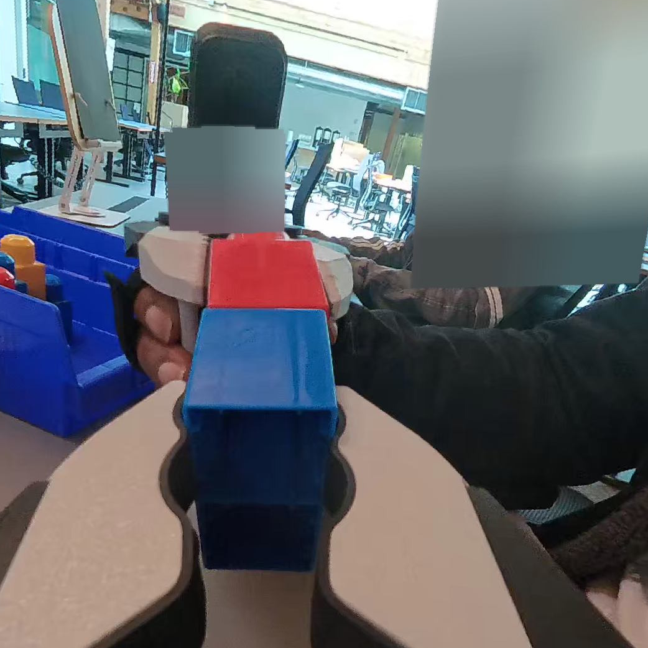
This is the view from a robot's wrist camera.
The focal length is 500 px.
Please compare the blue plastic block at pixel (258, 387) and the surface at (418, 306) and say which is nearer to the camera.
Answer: The blue plastic block at pixel (258, 387), by the look of it.
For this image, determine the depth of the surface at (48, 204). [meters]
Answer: I'd estimate 1.194 m.
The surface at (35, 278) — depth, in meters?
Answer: That's 0.442 m.
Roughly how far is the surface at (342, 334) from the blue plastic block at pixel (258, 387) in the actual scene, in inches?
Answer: They're about 9.4 in apart.
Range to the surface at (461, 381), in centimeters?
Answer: Around 37.5 cm.
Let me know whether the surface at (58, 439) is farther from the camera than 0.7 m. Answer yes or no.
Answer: no
